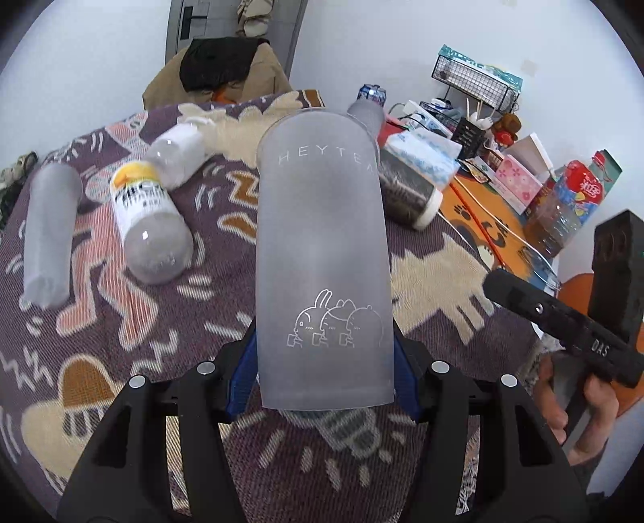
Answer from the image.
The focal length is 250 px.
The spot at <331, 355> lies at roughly 9cm from the camera.
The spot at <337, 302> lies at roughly 9cm from the camera.
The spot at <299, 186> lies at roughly 11cm from the camera.
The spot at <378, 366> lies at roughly 9cm from the camera.
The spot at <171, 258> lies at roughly 18cm from the camera.
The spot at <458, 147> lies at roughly 37cm from the camera.
